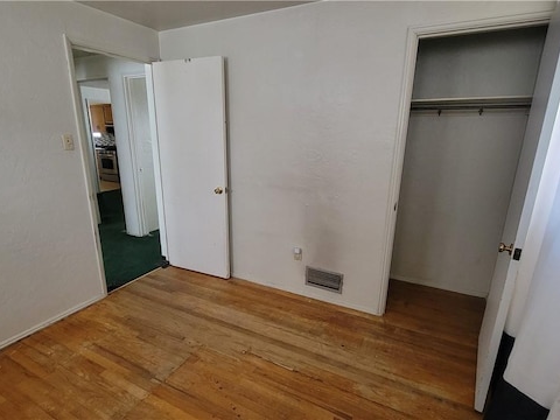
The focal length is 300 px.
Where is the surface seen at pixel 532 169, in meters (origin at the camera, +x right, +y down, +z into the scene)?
(1.03, -0.17, 1.25)

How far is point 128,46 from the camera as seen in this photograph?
240 centimetres

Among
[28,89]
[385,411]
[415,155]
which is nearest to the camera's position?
[385,411]

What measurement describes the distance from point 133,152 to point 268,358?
2937 mm

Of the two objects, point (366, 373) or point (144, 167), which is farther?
point (144, 167)

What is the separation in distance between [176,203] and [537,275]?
2.66 meters

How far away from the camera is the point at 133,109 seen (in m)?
3.52

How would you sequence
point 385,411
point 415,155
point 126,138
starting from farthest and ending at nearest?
point 126,138 > point 415,155 > point 385,411

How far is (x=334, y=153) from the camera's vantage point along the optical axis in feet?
7.22

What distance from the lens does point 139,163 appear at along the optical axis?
3668 millimetres

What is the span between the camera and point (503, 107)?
230 centimetres

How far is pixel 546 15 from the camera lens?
1600 mm

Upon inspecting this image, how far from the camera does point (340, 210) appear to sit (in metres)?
2.29

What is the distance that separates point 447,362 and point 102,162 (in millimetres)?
7603

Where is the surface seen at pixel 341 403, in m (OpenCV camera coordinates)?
(0.32, 1.01, 1.57)

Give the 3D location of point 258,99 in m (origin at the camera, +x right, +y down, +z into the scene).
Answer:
(-0.18, -0.88, 2.36)

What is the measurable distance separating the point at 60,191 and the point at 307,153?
1.82 meters

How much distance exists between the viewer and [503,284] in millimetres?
1414

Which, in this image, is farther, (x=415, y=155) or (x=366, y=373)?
(x=415, y=155)

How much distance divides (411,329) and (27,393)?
2.40 metres

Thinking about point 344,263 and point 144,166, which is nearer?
point 344,263

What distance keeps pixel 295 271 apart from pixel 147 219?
234 centimetres

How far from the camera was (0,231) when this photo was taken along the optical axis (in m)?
1.82
